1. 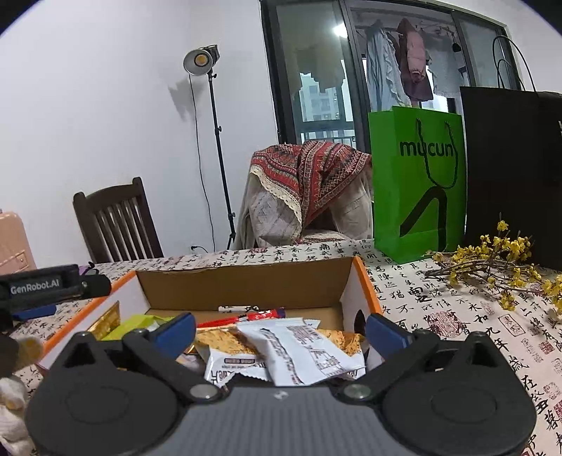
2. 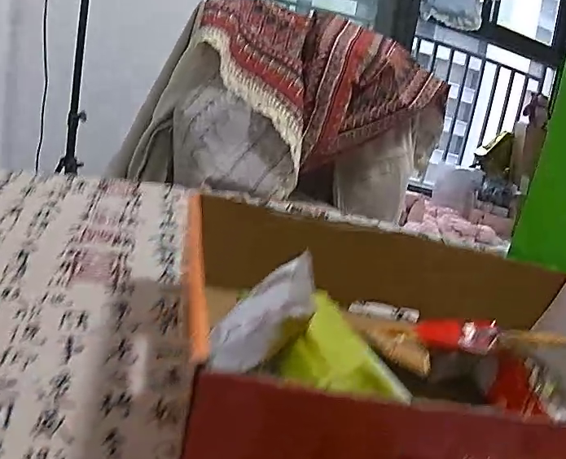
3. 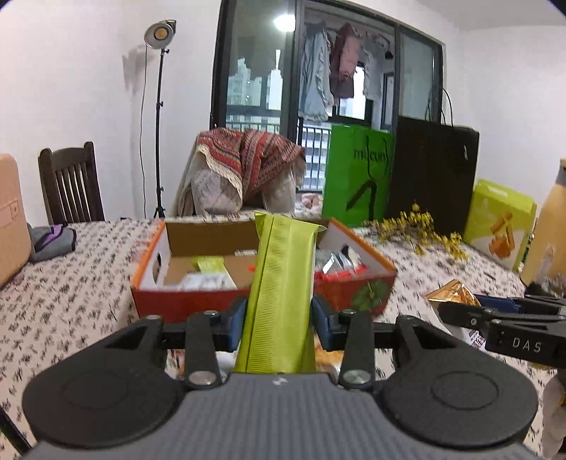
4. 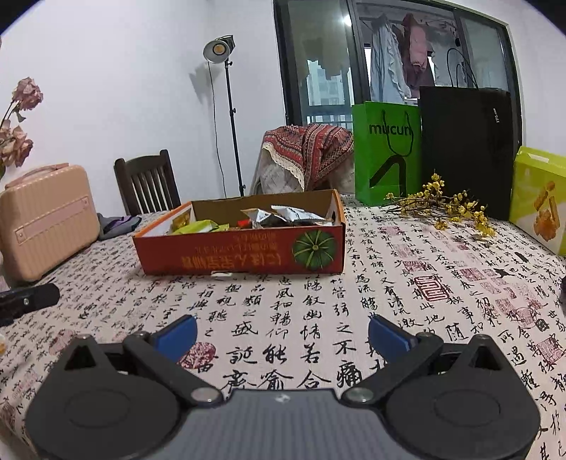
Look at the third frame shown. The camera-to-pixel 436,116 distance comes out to 2.295 meters.
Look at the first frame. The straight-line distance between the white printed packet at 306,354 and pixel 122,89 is 1.332 meters.
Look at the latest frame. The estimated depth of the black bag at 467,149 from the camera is 0.481 meters.
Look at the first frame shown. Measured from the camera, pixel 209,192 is 1.667 meters away.
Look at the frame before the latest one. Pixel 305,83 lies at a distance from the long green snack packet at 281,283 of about 2.745 meters.
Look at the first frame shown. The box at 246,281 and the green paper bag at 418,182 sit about 0.316 meters from each other.
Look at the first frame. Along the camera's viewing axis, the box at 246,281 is 0.338 meters out.
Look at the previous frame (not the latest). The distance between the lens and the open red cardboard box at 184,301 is 0.263 meters.
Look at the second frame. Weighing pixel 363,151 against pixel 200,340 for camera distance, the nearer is pixel 200,340.
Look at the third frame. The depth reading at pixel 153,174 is 1.613 meters.
